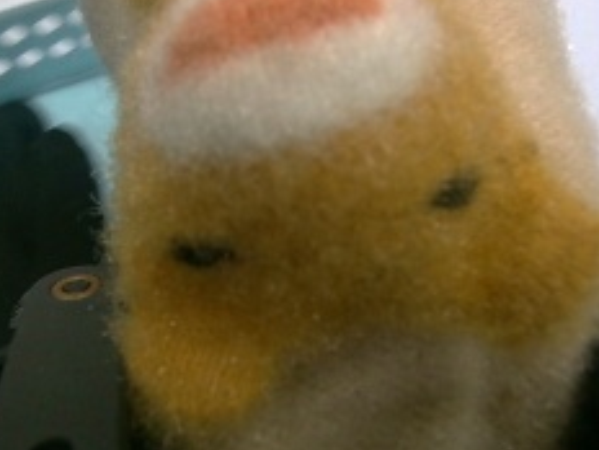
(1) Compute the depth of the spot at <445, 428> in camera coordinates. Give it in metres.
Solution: 0.067 metres
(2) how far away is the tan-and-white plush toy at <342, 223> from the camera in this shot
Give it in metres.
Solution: 0.059 metres
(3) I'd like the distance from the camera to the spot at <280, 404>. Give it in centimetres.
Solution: 6.5 centimetres
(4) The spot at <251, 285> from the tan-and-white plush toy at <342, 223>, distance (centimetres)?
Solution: 1.2 centimetres
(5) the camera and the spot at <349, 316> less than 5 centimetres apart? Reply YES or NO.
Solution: NO
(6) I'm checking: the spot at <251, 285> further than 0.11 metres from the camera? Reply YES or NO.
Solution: NO
